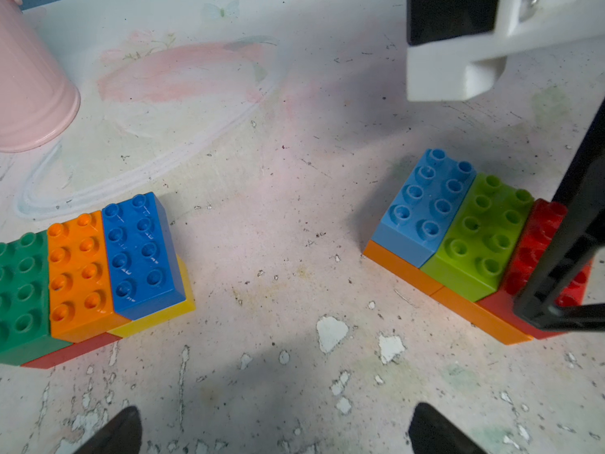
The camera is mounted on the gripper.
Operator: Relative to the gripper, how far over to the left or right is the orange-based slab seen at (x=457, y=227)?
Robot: 9.5cm right
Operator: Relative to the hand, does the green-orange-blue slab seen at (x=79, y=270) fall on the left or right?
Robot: left
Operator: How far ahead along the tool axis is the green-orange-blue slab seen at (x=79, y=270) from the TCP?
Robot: 6.7cm
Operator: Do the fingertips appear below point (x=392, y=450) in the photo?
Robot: no
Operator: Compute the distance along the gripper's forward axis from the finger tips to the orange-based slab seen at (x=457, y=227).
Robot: 7.2cm
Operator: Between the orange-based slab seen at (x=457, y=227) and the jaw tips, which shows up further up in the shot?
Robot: the orange-based slab seen at (x=457, y=227)
